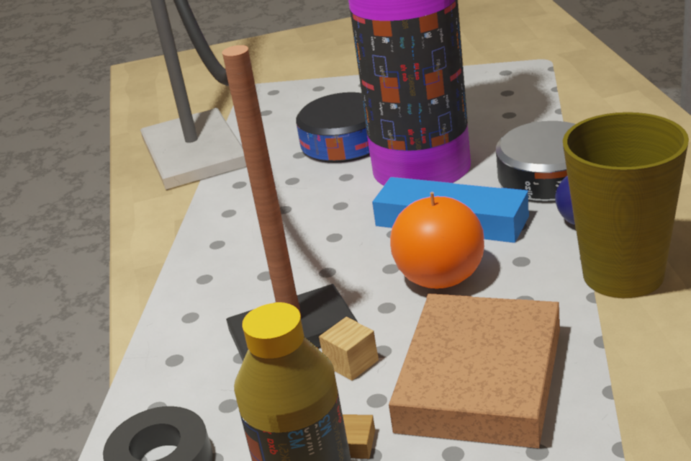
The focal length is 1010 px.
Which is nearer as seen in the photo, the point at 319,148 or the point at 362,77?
the point at 362,77

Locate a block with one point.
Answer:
[486,202]

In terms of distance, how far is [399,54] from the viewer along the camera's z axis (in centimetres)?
80.0

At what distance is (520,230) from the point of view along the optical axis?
79.0 centimetres

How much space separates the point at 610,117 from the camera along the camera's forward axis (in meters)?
0.70

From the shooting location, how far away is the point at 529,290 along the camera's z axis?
0.73 metres

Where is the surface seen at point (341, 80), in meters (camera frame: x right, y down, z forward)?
(-0.004, -0.162, 1.088)

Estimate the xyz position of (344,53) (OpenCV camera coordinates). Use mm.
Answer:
(-1, -201, 1151)

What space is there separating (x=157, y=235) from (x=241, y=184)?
98 millimetres

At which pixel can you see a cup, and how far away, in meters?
[625, 198], 0.651 meters

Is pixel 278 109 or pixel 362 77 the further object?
pixel 278 109

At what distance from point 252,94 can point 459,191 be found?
0.25 m

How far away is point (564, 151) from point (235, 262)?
28.3 centimetres

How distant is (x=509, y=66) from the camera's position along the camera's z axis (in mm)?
1059

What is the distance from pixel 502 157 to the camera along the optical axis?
83.1cm

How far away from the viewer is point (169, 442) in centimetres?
63.9

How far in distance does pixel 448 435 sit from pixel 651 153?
0.25 metres

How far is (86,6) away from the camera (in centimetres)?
340.5

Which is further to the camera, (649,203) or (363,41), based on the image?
(363,41)
